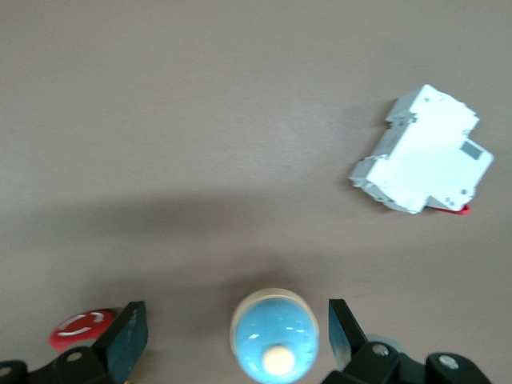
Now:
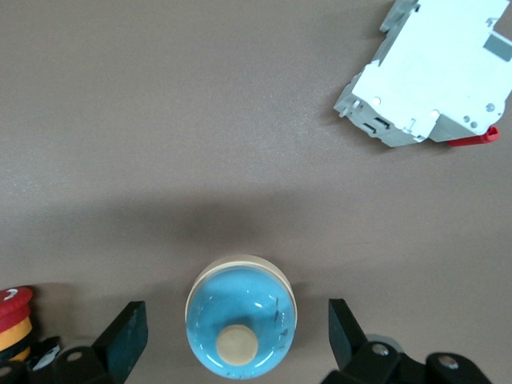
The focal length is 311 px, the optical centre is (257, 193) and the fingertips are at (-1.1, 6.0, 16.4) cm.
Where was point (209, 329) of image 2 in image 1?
[254, 347]
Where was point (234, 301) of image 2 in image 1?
[273, 326]
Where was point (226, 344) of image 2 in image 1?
[269, 359]
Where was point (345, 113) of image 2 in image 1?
[358, 185]
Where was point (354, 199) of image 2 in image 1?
[361, 247]
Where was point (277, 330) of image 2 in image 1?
[304, 349]
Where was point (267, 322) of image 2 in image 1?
[297, 342]
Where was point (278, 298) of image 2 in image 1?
[305, 324]
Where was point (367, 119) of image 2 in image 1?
[375, 192]
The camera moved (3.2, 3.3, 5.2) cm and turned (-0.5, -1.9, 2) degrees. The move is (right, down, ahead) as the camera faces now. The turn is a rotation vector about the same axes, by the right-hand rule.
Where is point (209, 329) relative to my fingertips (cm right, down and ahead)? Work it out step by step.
In image 1: (254, 347)
Lens distortion: small
With the camera's turn undone = (254, 347) rotated by (0.5, 1.9, -2) degrees = (270, 344)
Disparity in x = 270 − 209 = 61 px
Pixels from centre = 270 − 257 = 13 px
Depth = (focal length × move right − pixels from centre × move ahead) ÷ disparity = (311 × 3.2 − 13 × 5.2) ÷ 61 = (995.2 − 67.6) ÷ 61 = 927.6 ÷ 61 = 15.2 cm
Right of the camera = (x − centre x) × depth ÷ focal length = (209 − 257) × 15.2 ÷ 311 = -2.3 cm
Down from the camera = (y − centre y) × depth ÷ focal length = (329 − 193) × 15.2 ÷ 311 = 6.6 cm
From the fingertips = (right, down, depth) − fingertips = (-2.3, 6.6, 15.2) − (-1.1, 6.0, 16.4) = (-1.2, 0.6, -1.2) cm
If I closed now, would that point be between the fingertips? yes
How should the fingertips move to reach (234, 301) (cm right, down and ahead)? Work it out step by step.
In image 1: (273, 326)
Lens distortion: small
With the camera's turn undone = (273, 326) rotated by (0.5, 1.9, -2) degrees = (288, 322)
Disparity in x = 288 − 234 = 54 px
Pixels from centre = 288 − 257 = 31 px
Depth = (focal length × move right − pixels from centre × move ahead) ÷ disparity = (311 × 3.2 − 31 × 5.2) ÷ 54 = (995.2 − 161.2) ÷ 54 = 834 ÷ 54 = 15.4 cm
Right of the camera = (x − centre x) × depth ÷ focal length = (234 − 257) × 15.4 ÷ 311 = -1.1 cm
Down from the camera = (y − centre y) × depth ÷ focal length = (301 − 193) × 15.4 ÷ 311 = 5.3 cm
From the fingertips = (right, down, depth) − fingertips = (-1.1, 5.3, 15.4) − (-1.1, 6.0, 16.4) = (0.0, -0.7, -1.0) cm
If I closed now, would that point be between the fingertips? yes
